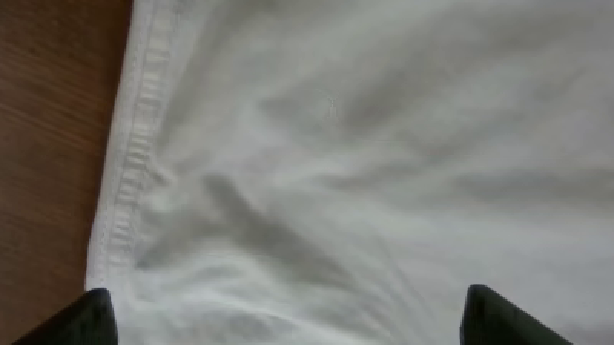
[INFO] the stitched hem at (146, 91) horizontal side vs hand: Left
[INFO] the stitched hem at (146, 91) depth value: 6 inches
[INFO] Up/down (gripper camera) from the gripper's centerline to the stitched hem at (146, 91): Up
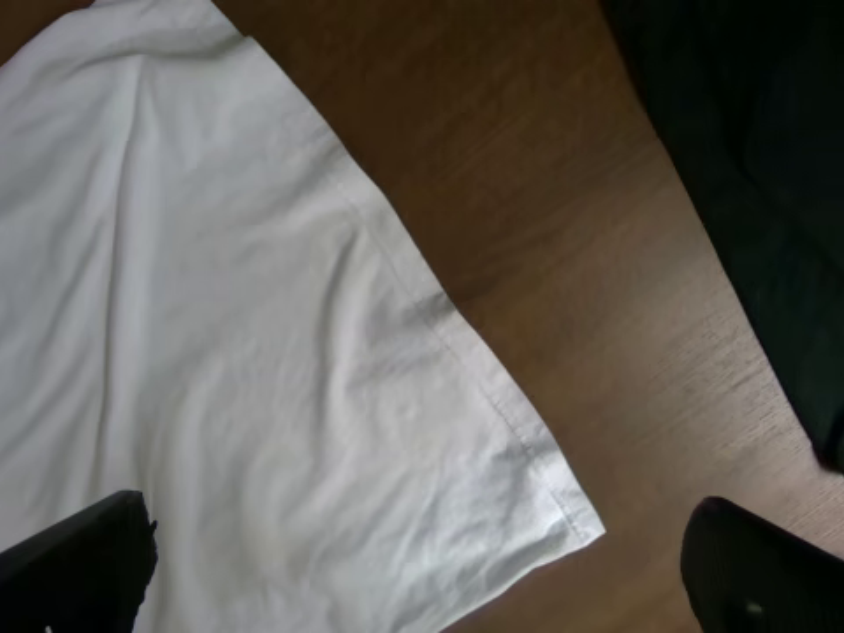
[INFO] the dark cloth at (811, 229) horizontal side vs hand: Right
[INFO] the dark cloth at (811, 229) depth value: 13 inches
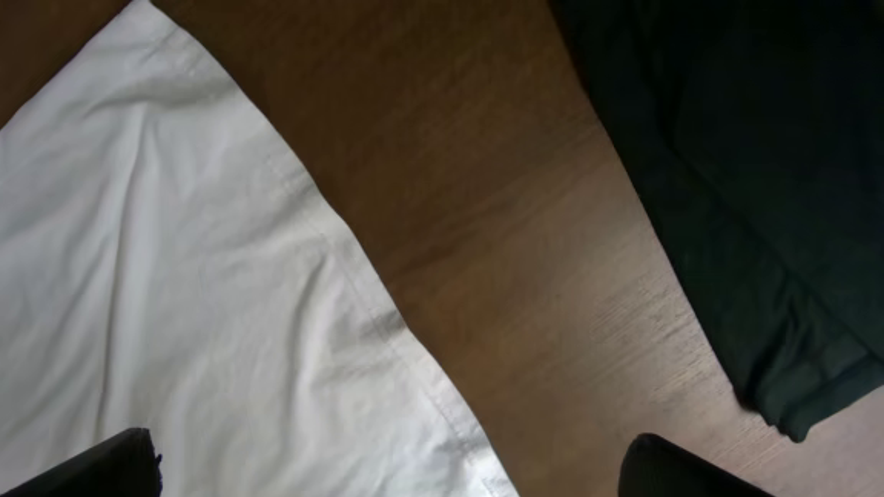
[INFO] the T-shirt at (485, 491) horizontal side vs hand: Right
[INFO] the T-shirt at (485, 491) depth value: 15 inches
